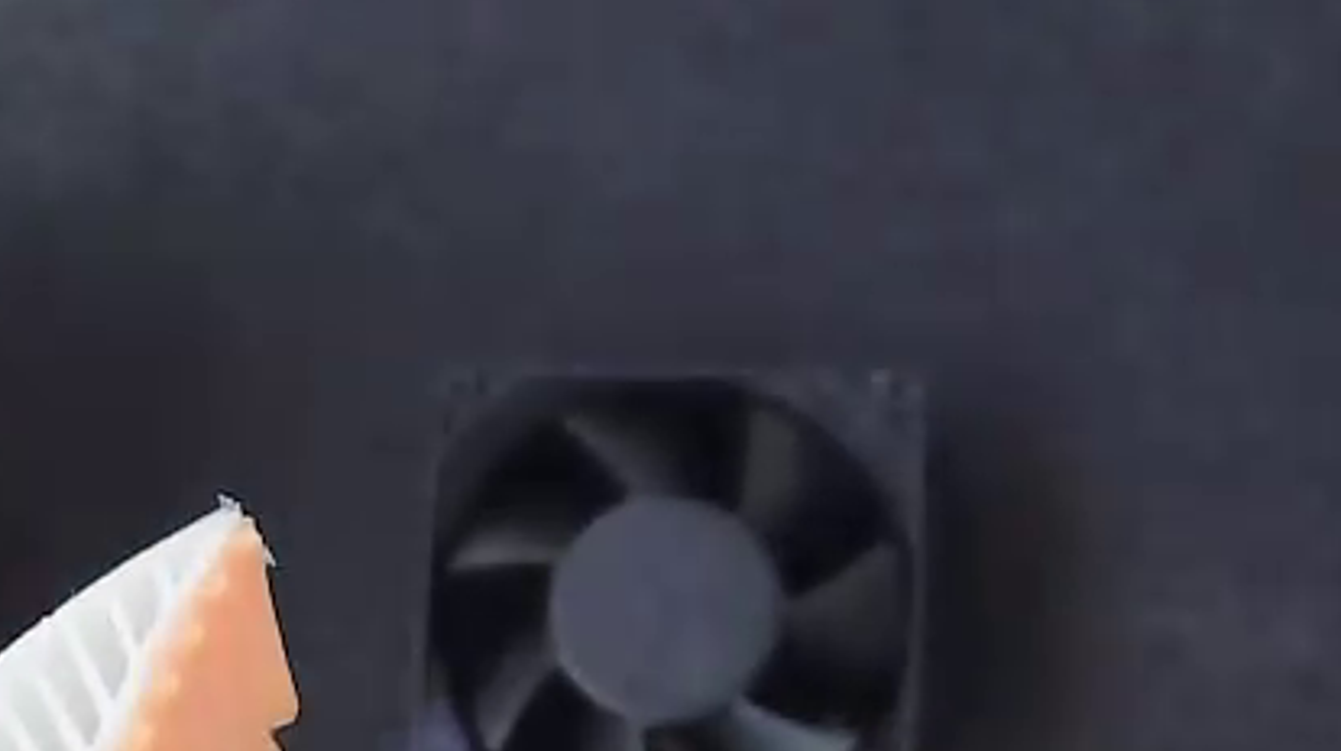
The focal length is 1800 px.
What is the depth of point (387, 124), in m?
0.38
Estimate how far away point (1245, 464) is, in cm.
34.8
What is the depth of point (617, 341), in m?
0.36
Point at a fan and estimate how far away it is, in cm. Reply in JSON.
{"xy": [672, 600], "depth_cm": 31.7}
